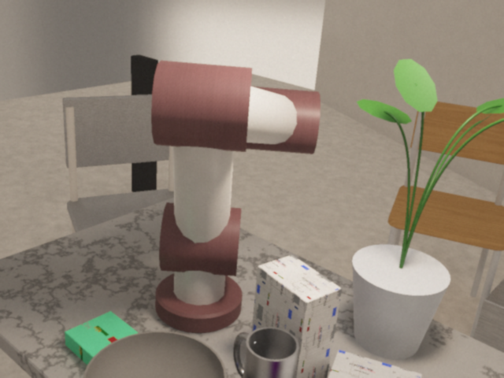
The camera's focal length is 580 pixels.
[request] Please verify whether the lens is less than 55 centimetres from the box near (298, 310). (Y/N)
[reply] N.
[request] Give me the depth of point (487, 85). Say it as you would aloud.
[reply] Three hundred seventy-seven centimetres.
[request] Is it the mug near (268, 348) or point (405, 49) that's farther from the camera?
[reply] Point (405, 49).
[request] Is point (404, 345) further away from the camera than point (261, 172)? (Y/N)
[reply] N.
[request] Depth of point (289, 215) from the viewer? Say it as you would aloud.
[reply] Three hundred twenty-five centimetres.
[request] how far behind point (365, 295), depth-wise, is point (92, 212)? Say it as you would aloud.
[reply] One hundred twenty-three centimetres.
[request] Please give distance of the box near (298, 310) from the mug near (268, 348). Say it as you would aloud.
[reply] Seven centimetres.
